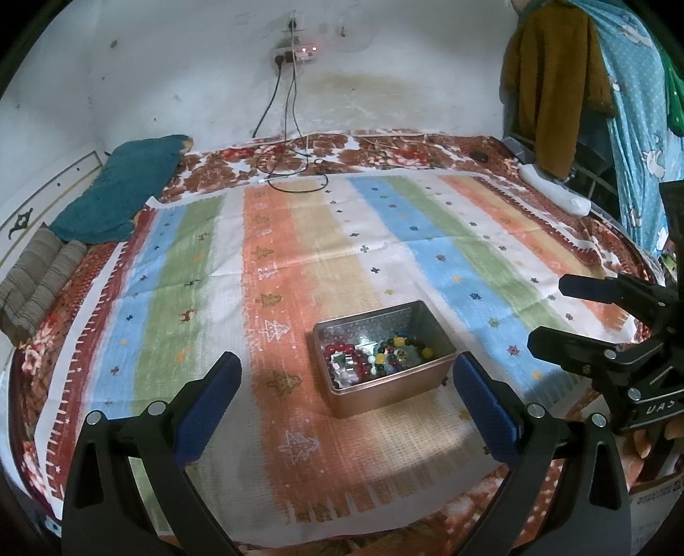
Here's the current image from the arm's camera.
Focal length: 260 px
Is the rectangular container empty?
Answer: No, there are colourful beaded items in it.
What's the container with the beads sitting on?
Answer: It's sitting on a multicoloured striped cloth.
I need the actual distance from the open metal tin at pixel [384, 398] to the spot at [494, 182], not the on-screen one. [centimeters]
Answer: 101.7
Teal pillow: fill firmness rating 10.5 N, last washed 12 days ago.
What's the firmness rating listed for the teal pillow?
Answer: The teal pillow's firmness rating is 10.5 N.
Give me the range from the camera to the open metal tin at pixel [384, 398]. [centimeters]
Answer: 26.0
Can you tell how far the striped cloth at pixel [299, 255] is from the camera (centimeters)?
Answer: 48.4
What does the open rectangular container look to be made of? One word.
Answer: Metal
